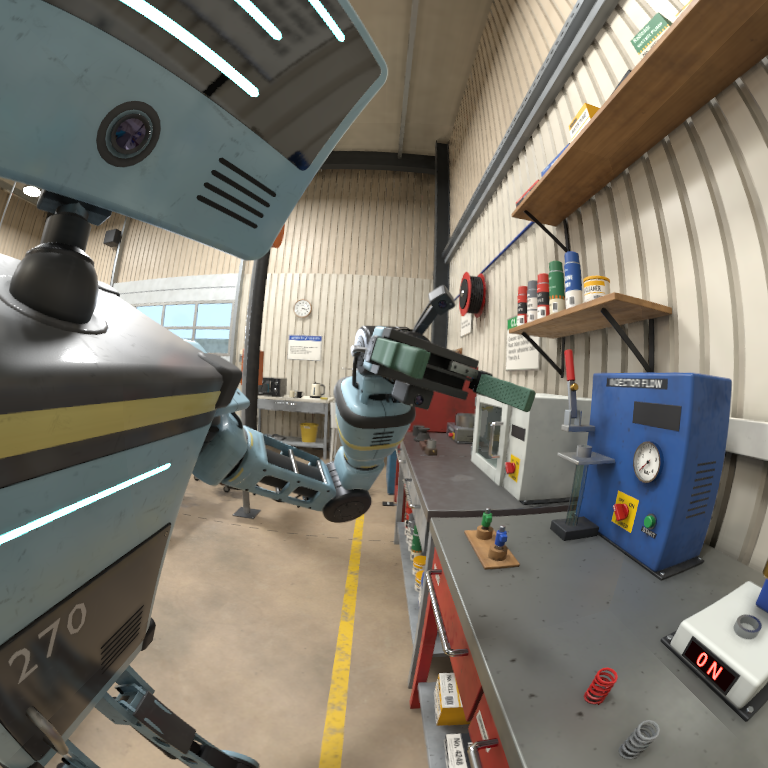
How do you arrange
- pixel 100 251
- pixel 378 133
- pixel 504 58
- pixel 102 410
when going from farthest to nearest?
pixel 100 251, pixel 378 133, pixel 504 58, pixel 102 410

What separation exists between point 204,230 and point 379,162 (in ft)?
18.601

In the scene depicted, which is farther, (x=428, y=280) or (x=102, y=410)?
(x=428, y=280)

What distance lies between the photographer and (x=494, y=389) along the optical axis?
1.056 ft

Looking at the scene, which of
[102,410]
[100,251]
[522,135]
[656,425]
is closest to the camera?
[102,410]

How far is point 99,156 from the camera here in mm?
99

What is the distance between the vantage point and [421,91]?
3.141m

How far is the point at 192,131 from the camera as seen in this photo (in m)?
0.135

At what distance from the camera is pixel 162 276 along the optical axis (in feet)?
16.711

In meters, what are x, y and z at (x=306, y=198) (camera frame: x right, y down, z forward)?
(-1.359, -3.254, 5.111)

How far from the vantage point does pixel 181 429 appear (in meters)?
0.228

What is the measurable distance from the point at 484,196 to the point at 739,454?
2.679 m

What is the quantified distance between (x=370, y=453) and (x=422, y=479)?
2.502 feet

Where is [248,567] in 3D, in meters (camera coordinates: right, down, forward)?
(-0.848, 1.149, 1.747)

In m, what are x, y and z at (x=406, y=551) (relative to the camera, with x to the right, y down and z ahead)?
(0.135, 1.008, 1.829)

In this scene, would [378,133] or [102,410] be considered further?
[378,133]

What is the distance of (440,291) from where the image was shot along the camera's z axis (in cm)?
37.7

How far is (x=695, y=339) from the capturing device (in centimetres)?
63.5

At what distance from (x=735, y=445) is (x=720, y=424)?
13.0 centimetres

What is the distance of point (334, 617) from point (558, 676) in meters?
1.467

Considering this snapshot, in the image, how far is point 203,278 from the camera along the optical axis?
5011mm

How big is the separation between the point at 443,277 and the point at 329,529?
11.272ft

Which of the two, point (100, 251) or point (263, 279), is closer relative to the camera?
point (263, 279)
